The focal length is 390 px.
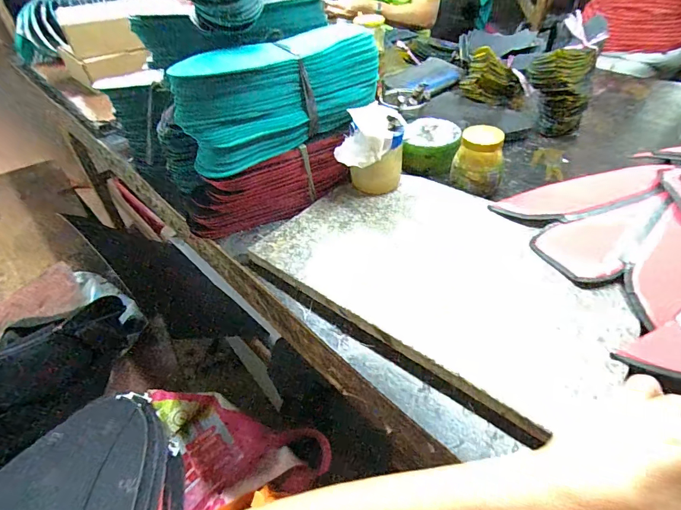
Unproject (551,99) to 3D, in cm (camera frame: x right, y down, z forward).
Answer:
(37.0, -27.3, 68.8)

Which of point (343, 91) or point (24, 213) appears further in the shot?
point (24, 213)

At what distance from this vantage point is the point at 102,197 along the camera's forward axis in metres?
1.543

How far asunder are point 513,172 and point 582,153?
166 mm

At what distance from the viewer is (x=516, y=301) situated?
0.423m

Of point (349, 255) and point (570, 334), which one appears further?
point (349, 255)

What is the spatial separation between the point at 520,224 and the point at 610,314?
5.91 inches

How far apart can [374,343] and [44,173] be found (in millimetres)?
1074

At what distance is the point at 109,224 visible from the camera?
1.596m

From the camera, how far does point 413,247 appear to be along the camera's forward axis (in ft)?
1.610

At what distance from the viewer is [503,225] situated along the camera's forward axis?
0.503m

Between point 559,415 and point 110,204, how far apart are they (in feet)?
5.613

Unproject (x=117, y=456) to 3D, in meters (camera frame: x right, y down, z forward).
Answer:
(-0.263, 0.238, 0.463)

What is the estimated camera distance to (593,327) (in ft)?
1.267

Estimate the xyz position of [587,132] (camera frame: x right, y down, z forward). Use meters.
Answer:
(0.477, -0.237, 0.759)

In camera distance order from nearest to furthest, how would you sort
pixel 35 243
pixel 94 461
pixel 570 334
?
pixel 570 334 → pixel 94 461 → pixel 35 243

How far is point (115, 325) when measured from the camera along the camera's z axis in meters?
0.681

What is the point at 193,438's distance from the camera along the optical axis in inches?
22.95

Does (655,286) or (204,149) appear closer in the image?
(655,286)

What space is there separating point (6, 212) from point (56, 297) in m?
0.418

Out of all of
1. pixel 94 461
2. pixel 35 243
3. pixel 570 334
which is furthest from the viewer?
pixel 35 243

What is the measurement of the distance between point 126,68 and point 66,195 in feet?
1.294

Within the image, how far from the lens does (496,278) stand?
44.8cm
